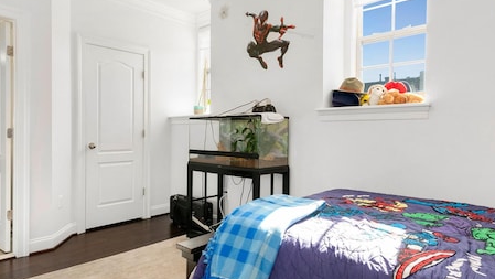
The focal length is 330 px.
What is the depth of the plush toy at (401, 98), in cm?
249.8
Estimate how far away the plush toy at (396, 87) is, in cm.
263.5
